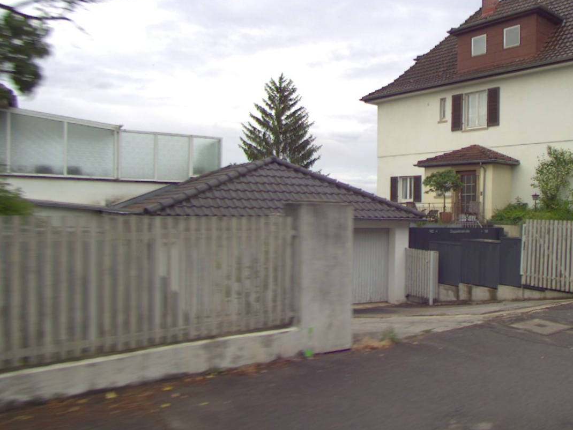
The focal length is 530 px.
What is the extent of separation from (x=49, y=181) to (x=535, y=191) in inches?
693

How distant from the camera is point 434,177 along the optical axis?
1987 centimetres

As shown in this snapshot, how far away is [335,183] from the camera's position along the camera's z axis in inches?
561

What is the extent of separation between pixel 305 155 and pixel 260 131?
4061 mm

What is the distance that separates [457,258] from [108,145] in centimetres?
1110

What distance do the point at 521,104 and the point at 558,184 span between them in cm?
363

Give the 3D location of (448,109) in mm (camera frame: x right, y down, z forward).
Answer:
(7486, -4691, 24057)

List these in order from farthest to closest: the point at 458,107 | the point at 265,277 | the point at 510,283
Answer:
1. the point at 458,107
2. the point at 510,283
3. the point at 265,277

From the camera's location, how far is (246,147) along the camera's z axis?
125 feet

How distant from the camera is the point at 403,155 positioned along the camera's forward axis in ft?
86.2

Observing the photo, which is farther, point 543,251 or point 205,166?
point 205,166

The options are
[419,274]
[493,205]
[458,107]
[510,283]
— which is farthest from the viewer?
[458,107]

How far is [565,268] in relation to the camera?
32.9 ft

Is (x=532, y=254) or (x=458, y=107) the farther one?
(x=458, y=107)

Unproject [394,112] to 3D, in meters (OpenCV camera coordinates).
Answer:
(5.53, -5.03, 26.75)

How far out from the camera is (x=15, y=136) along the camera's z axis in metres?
16.1

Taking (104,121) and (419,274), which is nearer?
(419,274)

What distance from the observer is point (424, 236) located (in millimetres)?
15143

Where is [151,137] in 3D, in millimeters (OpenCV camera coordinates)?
(-4344, -2422, 17643)

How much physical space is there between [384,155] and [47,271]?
24.5 metres

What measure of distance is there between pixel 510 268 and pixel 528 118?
11.8 m

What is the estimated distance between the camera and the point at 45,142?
16.4 meters

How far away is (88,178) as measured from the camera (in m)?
16.8
